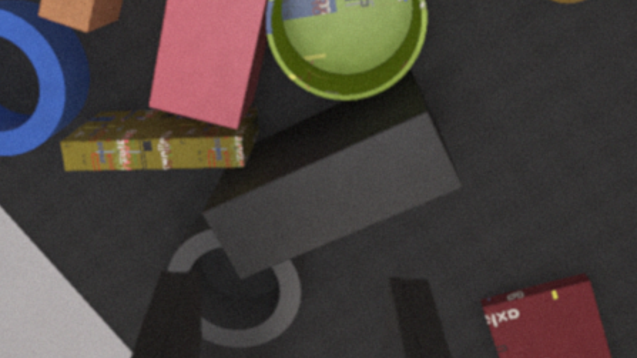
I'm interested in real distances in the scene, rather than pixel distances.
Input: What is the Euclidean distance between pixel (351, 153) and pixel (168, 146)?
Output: 13.2 cm
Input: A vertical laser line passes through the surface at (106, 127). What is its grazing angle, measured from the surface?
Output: 0 degrees
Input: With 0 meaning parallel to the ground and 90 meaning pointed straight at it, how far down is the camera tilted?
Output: 68 degrees
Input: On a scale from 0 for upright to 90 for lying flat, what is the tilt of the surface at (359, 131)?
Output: 0 degrees
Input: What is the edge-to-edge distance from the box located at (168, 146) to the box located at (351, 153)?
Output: 0.6 cm
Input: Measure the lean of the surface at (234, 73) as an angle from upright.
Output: 90 degrees
